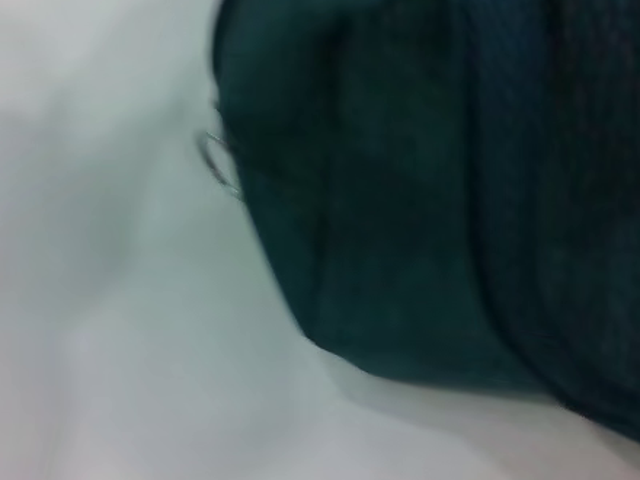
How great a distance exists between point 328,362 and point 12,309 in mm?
134

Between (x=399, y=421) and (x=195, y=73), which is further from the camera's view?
(x=195, y=73)

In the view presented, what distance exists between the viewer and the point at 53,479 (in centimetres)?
32.2

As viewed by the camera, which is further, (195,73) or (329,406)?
(195,73)

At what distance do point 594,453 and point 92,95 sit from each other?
10.52 inches

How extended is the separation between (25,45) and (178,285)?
170mm

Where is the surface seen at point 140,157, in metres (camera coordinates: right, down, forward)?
(-0.080, -0.037, 0.388)

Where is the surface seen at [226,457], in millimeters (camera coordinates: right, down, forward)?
(-34, 78, 316)

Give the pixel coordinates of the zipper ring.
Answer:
[216, 160]

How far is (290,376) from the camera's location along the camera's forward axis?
0.328m

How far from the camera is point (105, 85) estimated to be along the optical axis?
414 mm

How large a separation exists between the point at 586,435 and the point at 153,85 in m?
0.242

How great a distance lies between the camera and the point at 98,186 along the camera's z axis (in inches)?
15.09

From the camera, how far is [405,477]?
30.3cm

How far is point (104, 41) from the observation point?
0.431 meters

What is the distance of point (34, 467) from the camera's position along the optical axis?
32.5cm

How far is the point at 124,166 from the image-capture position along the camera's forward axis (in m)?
0.387

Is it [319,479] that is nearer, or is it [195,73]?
[319,479]
